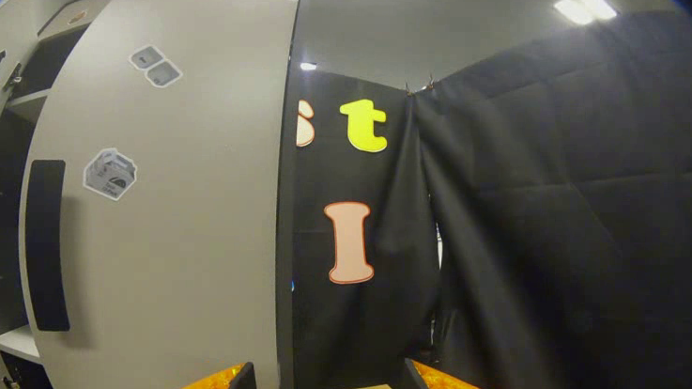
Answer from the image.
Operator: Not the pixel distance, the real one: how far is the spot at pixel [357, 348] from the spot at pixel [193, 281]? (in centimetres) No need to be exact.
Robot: Roughly 86 centimetres
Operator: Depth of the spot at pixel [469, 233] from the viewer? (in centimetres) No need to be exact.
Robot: Roughly 92 centimetres
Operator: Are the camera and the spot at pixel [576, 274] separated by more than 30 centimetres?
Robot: Yes
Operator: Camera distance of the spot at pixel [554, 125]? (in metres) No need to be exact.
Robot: Roughly 0.68 metres
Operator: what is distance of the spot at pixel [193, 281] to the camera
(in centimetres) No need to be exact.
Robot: Roughly 22 centimetres
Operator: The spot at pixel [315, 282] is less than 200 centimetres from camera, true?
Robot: Yes
